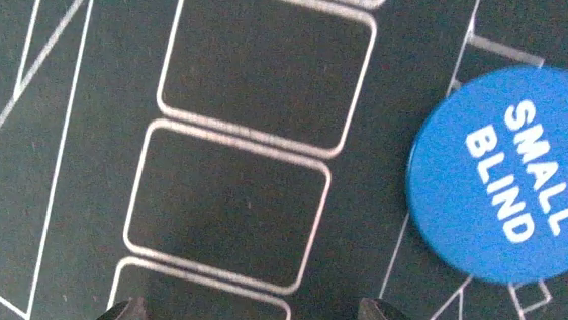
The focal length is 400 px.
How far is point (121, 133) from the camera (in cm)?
9.6
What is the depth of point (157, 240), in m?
0.099
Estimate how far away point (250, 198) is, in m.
0.096
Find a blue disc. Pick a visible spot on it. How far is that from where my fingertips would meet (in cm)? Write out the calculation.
Where the fingertips would meet: pixel (252, 319), depth: about 9.6 cm
Blue disc: pixel (488, 172), depth: about 8.8 cm
Ahead = object depth - fingertip depth = 8.8 - 9.6 = -0.8 cm
Right of the fingertips: about 5.3 cm
Down from the fingertips: about -3.5 cm
Distance = sqrt(ahead^2 + right^2 + down^2) = sqrt((-0.8)^2 + 5.3^2 + (-3.5)^2) = 6.4 cm
